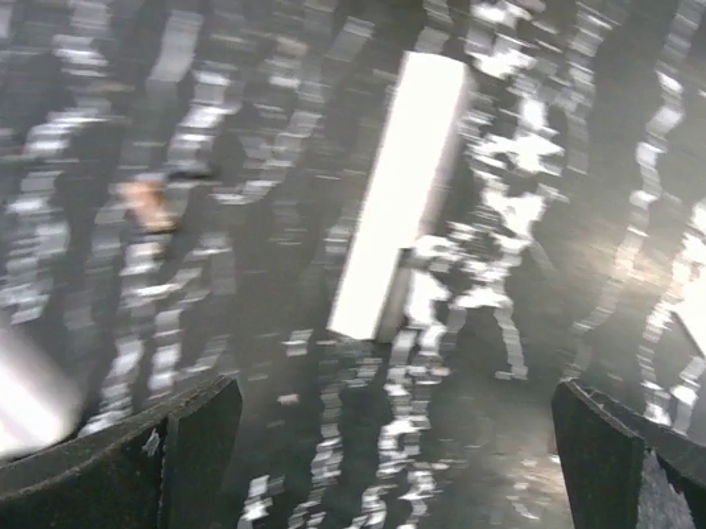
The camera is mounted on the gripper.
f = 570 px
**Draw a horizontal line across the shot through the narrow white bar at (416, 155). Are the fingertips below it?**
yes

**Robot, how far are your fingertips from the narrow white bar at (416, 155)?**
18.2 centimeters

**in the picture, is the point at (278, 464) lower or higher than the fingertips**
lower

